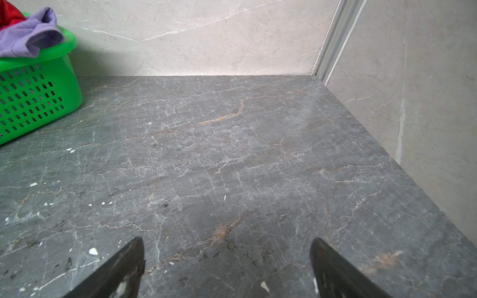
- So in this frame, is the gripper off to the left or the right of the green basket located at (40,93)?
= right
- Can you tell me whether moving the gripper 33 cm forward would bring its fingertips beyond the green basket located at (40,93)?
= yes
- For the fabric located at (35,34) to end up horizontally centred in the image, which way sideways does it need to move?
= right
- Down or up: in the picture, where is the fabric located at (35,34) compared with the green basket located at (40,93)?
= up
